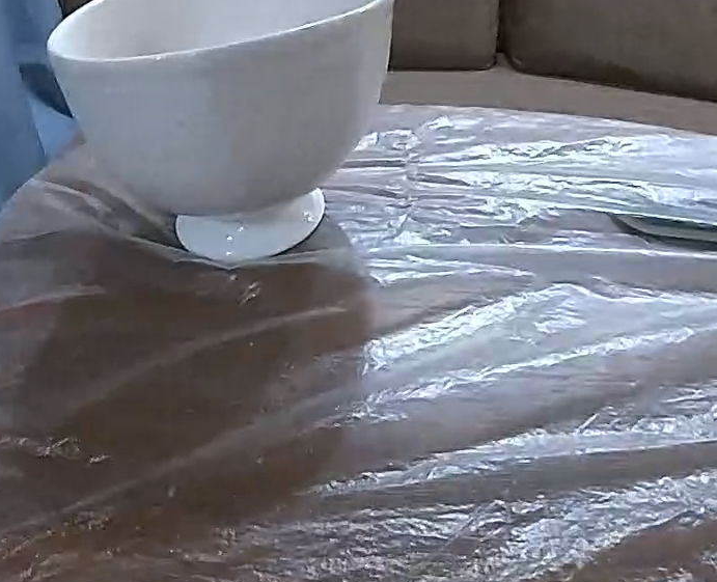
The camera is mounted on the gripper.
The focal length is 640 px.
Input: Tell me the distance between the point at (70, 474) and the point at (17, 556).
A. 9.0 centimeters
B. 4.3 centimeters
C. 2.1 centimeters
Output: C. 2.1 centimeters
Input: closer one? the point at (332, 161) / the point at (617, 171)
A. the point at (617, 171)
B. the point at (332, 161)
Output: B. the point at (332, 161)
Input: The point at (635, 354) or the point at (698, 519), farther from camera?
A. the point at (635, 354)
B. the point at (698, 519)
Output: A. the point at (635, 354)
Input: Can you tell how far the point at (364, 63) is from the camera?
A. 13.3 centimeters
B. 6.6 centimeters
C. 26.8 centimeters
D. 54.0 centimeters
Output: A. 13.3 centimeters
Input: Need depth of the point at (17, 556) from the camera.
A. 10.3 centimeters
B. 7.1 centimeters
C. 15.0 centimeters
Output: A. 10.3 centimeters
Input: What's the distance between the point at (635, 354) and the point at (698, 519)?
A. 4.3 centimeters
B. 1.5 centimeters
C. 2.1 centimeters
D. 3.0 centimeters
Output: A. 4.3 centimeters
